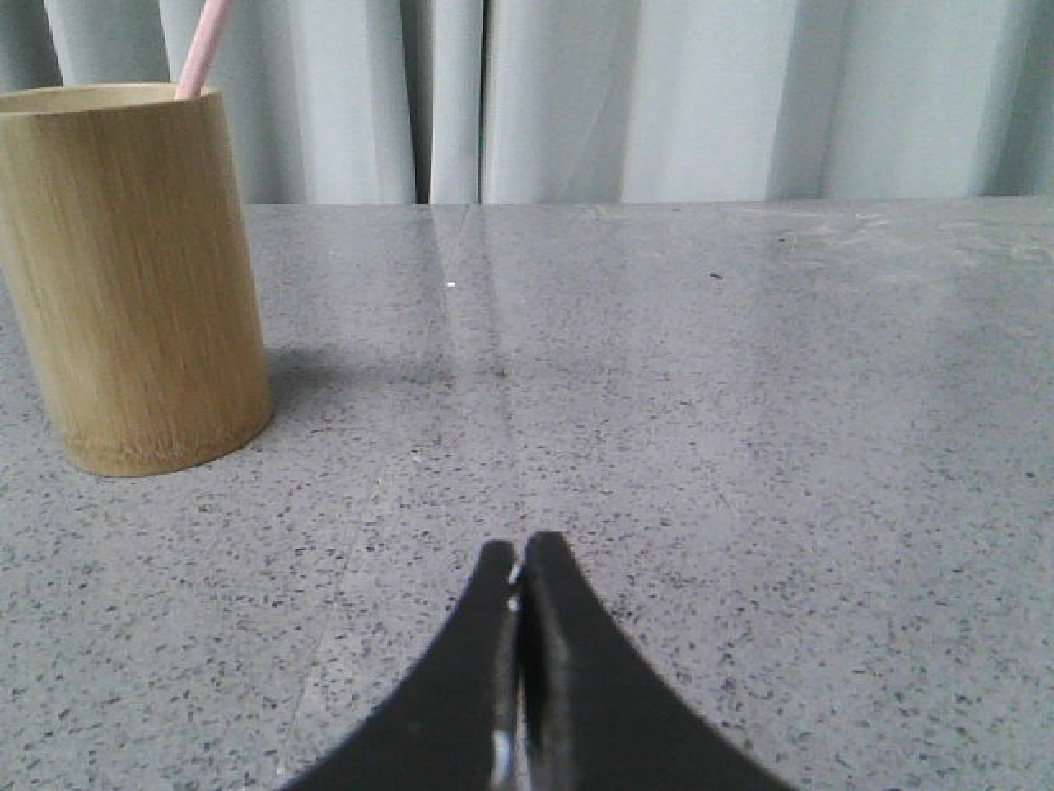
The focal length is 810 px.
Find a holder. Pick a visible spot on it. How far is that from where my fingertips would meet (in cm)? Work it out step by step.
Where the fingertips would meet: at (542, 598), depth ≈ 11.7 cm
Holder: at (140, 280), depth ≈ 26.9 cm
Ahead = object depth - fingertip depth = 26.9 - 11.7 = 15.2 cm
Right of the fingertips ≈ -12.8 cm
Down from the fingertips ≈ -6.3 cm
Total distance = √(ahead² + right² + down²) = √(15.2² + (-12.8)² + (-6.3)²) = 20.8 cm
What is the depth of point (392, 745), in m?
0.066
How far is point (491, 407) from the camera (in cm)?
34.5
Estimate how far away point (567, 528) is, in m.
0.267
